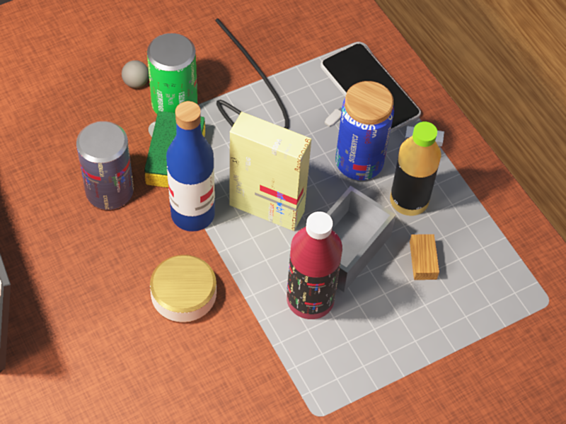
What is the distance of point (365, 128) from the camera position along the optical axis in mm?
1580

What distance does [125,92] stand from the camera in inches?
69.09

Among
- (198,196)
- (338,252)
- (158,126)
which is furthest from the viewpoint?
(158,126)

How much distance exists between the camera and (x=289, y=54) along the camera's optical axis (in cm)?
180.4

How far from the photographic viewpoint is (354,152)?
5.350ft

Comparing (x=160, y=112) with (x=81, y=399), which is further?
(x=160, y=112)

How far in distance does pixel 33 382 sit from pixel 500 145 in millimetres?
1526

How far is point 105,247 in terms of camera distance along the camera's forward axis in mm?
1617

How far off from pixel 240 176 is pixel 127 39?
1.163 ft

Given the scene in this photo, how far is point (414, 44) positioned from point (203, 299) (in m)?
1.514

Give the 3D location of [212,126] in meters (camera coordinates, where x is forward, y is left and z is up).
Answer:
(1.728, 0.101, 0.122)

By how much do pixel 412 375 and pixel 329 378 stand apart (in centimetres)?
10.6

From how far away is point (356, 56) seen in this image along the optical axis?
179.7 cm

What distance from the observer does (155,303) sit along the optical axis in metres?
1.554

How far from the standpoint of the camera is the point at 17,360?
5.006ft

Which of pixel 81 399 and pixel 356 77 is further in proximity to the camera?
pixel 356 77

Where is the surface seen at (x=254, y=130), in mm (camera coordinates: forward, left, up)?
(1514, 36, 102)

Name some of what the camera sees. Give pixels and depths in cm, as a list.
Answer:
- box [268, 170]: 154.6 cm
- can [183, 288]: 154.9 cm
